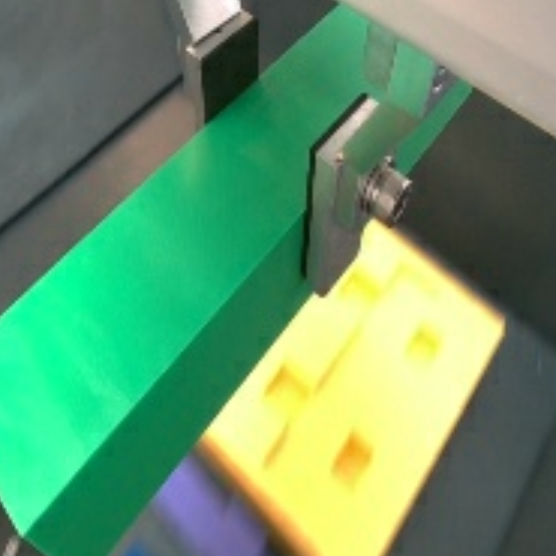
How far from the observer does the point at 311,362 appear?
0.40 meters

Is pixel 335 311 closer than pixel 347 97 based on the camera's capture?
No

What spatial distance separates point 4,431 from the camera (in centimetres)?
9.9

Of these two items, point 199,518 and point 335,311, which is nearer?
point 199,518

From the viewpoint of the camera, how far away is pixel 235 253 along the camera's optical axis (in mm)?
123

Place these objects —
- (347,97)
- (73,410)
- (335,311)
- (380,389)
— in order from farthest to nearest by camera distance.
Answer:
1. (335,311)
2. (380,389)
3. (347,97)
4. (73,410)

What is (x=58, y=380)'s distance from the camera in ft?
0.34

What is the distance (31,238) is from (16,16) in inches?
7.57

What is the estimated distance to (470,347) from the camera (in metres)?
0.41

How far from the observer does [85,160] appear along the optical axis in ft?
1.86

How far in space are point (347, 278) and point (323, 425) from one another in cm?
12.0

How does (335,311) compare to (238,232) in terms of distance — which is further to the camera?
(335,311)

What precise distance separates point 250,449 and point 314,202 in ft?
0.86

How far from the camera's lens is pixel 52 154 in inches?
21.34

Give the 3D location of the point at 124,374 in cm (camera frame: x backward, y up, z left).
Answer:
(-10.6, -1.7, 3.5)

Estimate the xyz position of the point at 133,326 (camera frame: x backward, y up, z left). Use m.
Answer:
(-0.112, -0.009, 0.035)

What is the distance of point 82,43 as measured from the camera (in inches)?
22.22

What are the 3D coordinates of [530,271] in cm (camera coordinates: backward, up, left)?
(-45.7, 0.4, -23.8)

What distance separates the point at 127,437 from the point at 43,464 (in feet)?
0.06

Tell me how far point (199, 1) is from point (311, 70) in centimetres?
4.1

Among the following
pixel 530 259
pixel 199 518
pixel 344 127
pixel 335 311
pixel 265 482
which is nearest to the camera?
pixel 344 127

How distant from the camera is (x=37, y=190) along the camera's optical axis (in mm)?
531
